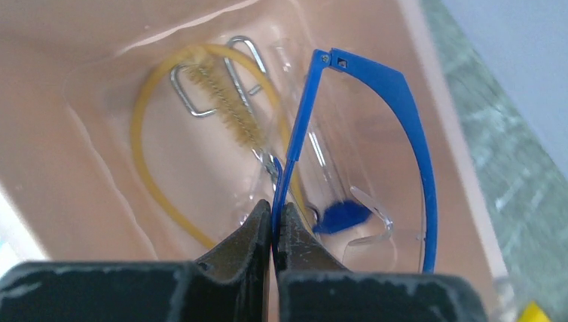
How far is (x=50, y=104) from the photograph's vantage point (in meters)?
0.189

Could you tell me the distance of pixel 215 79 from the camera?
0.909 ft

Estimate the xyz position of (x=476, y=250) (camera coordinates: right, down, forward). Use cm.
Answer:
(11.7, 5.5, 19.2)

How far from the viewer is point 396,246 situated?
0.283 metres

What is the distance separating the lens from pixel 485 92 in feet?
1.162

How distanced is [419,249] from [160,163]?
0.222 metres

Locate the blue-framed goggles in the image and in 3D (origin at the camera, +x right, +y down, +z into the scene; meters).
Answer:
[374, 69], at (0.034, -0.035, 0.124)

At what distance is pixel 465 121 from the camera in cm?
35.0

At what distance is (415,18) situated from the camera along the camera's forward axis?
0.165 meters

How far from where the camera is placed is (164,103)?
0.271 metres

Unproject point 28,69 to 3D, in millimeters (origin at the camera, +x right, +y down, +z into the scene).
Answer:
(-134, -48, 173)

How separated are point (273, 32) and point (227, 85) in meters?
0.061

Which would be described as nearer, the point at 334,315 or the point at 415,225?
the point at 334,315

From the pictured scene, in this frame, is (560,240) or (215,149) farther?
(560,240)

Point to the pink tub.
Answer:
[56, 153]

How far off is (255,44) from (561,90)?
0.995 feet

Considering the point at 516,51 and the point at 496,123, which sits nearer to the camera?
the point at 516,51

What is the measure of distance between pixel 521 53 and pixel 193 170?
0.334 metres

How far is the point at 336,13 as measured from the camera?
0.713 ft
